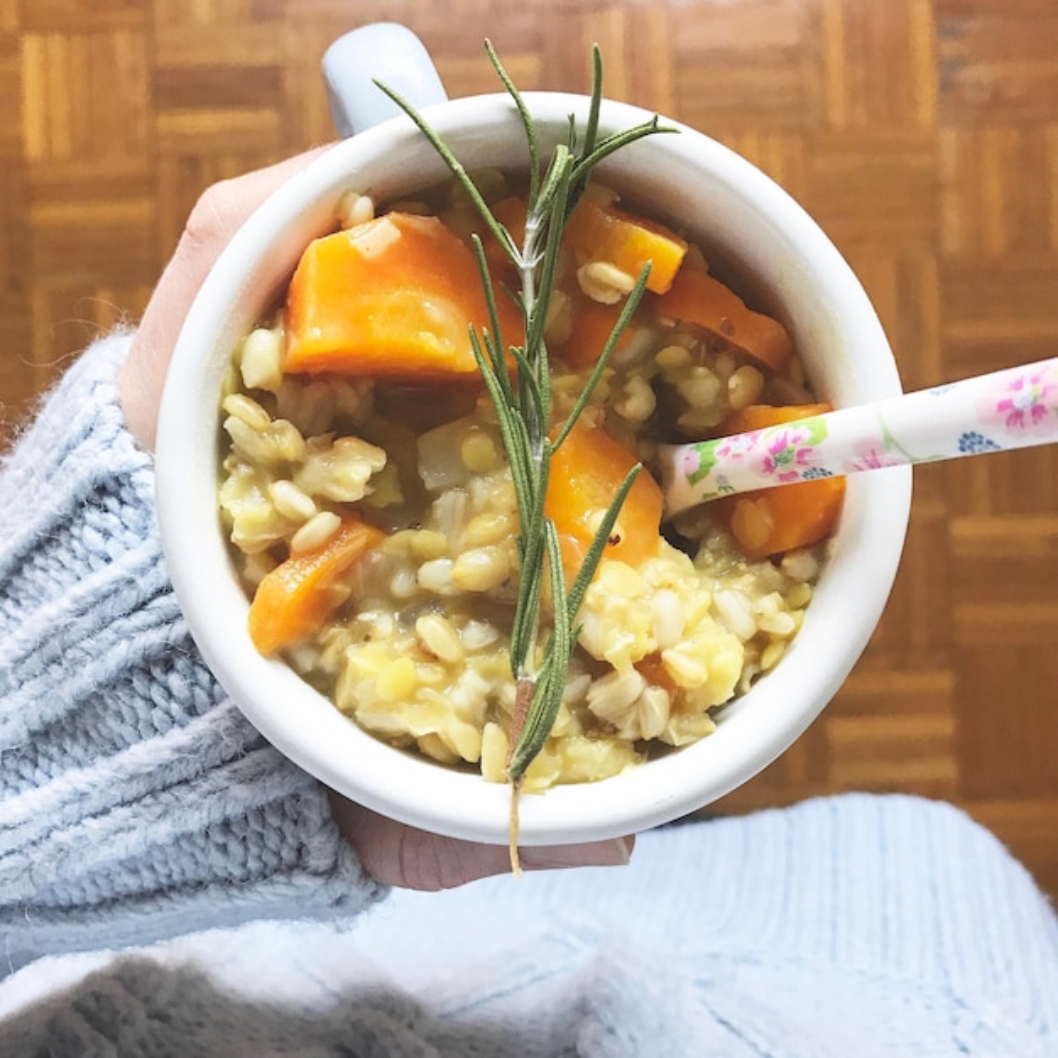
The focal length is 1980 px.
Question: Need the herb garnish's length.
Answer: 11.3 centimetres

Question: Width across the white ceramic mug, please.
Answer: 10.3 centimetres

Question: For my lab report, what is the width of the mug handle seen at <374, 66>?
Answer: 1.6 centimetres

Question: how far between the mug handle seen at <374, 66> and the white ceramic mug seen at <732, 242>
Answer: 6.1 centimetres

